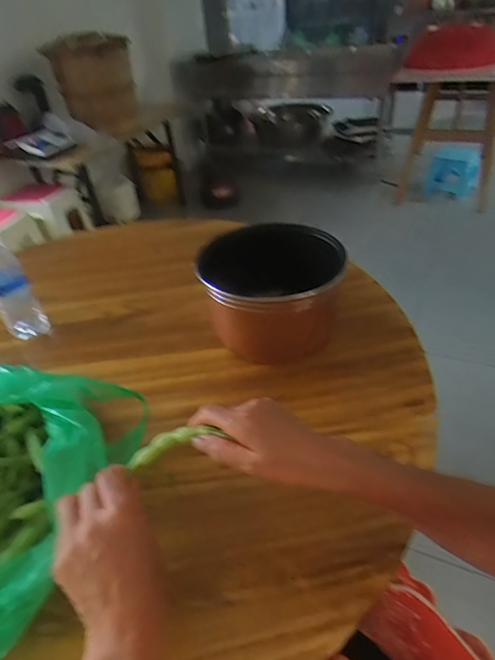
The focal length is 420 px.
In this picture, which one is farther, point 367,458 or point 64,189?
point 64,189

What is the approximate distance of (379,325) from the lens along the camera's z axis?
2.257 ft

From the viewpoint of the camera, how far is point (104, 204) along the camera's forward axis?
2356 millimetres

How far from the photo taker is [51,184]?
6.822ft

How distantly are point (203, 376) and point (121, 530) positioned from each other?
34.8cm

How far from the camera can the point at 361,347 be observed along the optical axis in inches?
25.88

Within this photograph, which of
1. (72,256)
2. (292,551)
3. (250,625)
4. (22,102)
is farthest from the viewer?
(22,102)

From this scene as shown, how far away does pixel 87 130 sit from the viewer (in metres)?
2.026

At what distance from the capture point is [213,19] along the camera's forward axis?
2394 mm

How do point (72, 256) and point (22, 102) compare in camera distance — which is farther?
point (22, 102)

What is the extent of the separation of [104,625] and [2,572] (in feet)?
0.562

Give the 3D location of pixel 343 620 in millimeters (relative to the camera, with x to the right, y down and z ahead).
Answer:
(90, 271, 394)

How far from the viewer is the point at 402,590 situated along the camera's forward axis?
521mm

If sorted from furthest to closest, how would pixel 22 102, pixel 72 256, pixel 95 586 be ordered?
pixel 22 102
pixel 72 256
pixel 95 586

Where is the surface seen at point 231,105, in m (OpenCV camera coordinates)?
(-0.101, -1.403, 2.642)

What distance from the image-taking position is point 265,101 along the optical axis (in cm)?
255.4

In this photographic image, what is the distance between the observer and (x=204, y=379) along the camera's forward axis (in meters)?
0.646

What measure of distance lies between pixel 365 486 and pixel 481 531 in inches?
4.32

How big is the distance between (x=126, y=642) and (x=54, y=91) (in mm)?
2241

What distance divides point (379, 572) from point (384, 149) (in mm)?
2118

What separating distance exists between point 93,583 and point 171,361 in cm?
40.6

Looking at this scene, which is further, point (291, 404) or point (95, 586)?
point (291, 404)

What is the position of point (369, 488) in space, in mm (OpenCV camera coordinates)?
(97, 127, 338)
